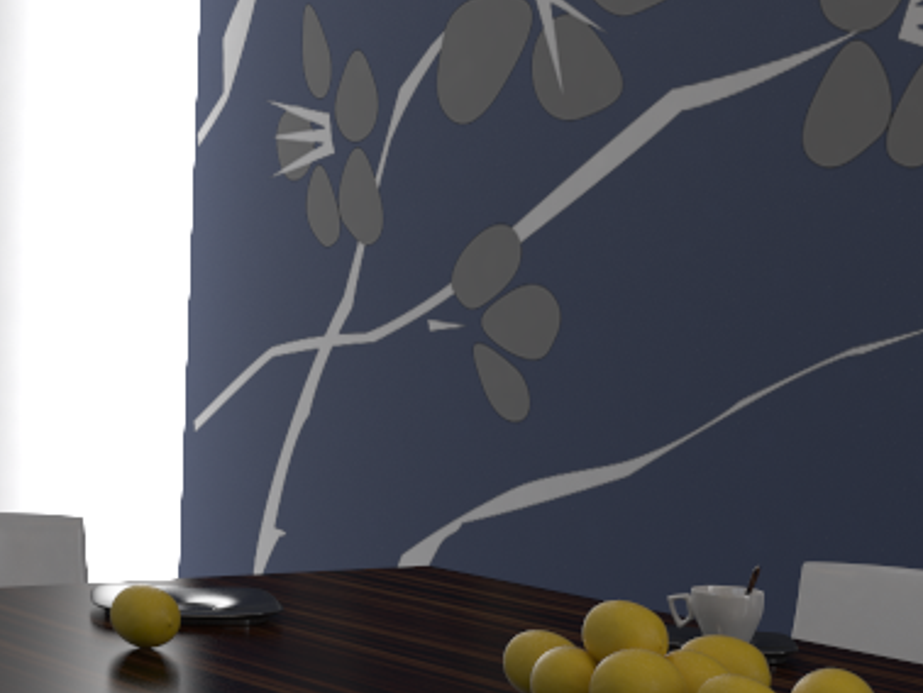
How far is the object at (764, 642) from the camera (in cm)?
248.2
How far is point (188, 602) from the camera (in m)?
2.63
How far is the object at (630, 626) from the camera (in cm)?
205.5
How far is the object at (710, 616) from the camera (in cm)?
248.4
